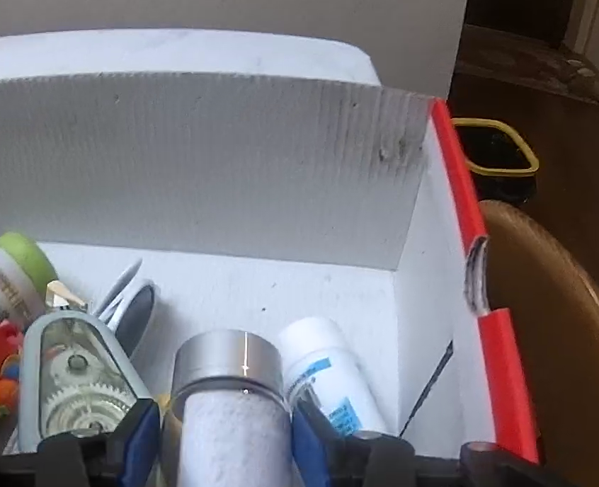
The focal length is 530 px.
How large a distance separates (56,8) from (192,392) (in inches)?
49.53

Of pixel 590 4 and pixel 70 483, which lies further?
pixel 590 4

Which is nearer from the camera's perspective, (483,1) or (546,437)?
(546,437)

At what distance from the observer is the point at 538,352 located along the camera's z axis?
266 mm

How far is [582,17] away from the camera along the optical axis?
236.7 cm

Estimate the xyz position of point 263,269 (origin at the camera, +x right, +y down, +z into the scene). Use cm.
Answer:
(-1.9, 1.4, 27.9)

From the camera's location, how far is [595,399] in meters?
0.217

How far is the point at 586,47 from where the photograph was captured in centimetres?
242.0

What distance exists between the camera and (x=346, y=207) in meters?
0.258

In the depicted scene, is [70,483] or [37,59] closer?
[70,483]

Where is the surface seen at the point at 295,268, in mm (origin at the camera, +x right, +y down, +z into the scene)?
(-2, 13, 281)

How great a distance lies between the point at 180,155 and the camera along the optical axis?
0.242 m

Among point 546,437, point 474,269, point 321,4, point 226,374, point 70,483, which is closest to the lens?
point 70,483

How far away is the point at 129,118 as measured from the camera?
0.230 m

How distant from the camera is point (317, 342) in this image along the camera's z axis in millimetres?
207

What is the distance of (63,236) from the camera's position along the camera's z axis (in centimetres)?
27.8

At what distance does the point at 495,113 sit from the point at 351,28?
1094 millimetres

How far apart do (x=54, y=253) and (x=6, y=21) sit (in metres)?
1.156

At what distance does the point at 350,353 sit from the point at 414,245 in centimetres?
6.5

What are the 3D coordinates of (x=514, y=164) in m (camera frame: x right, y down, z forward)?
(0.563, -0.211, 1.288)

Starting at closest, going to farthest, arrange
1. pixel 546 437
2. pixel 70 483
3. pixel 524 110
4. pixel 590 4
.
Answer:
1. pixel 70 483
2. pixel 546 437
3. pixel 524 110
4. pixel 590 4

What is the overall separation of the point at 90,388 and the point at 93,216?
0.129 m

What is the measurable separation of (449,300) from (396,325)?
0.305 ft
